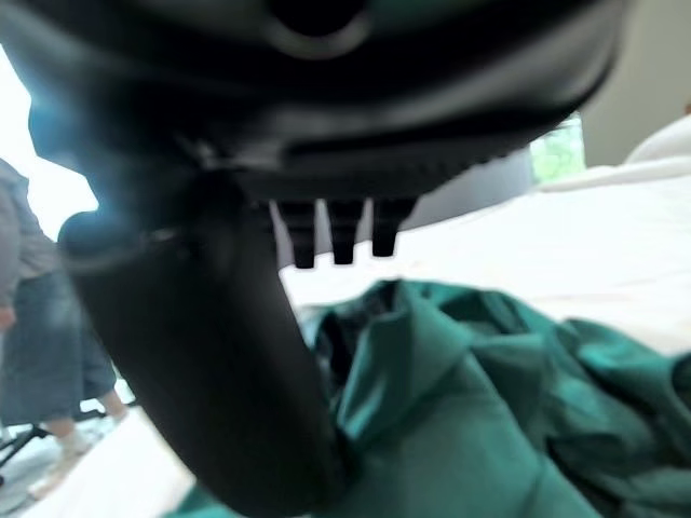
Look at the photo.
Q: Camera distance of the point at (x=395, y=476)?
Options: 42 millimeters | 90 millimeters
A: 90 millimeters
Q: Depth to the point at (x=406, y=315), please.
Options: 72 millimeters | 115 millimeters | 185 millimeters | 45 millimeters
A: 115 millimeters
Q: Give me the direct distance from the point at (x=406, y=315) to the point at (x=450, y=313).
Options: 174 millimeters | 80 millimeters
A: 80 millimeters
Q: Of the point at (x=586, y=329) and the point at (x=283, y=159), which has the smaller depth?
Options: the point at (x=283, y=159) | the point at (x=586, y=329)
A: the point at (x=283, y=159)
Q: Which is farther away in this picture, the point at (x=108, y=188) or the point at (x=335, y=462)?
Options: the point at (x=335, y=462) | the point at (x=108, y=188)
A: the point at (x=335, y=462)
Q: Tell me the distance from the viewpoint to the point at (x=450, y=313).
Options: 95 millimeters | 185 millimeters
A: 185 millimeters
